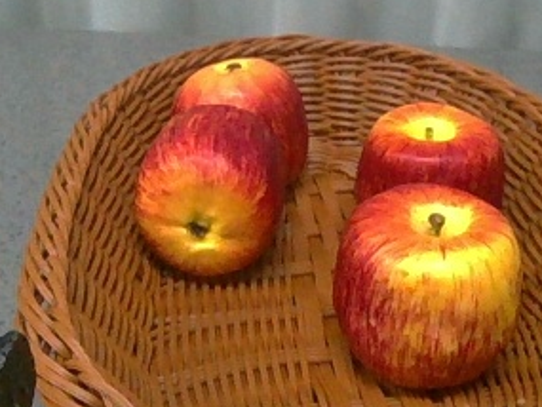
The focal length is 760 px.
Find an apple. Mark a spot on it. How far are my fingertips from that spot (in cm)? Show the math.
Where the fingertips would meet: at (338, 344), depth ≈ 10.2 cm
Apple: at (426, 286), depth ≈ 25.2 cm
Forward = object depth - fingertip depth = 25.2 - 10.2 = 15.0 cm
Right of the fingertips ≈ 4.3 cm
Down from the fingertips ≈ 1.2 cm
Total distance = √(forward² + right² + down²) = √(15.0² + 4.3² + 1.2²) = 15.7 cm
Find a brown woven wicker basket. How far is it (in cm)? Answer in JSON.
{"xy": [223, 396], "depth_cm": 27.5}
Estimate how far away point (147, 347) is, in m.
0.291
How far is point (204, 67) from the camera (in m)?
0.418
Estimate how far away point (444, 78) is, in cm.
43.0
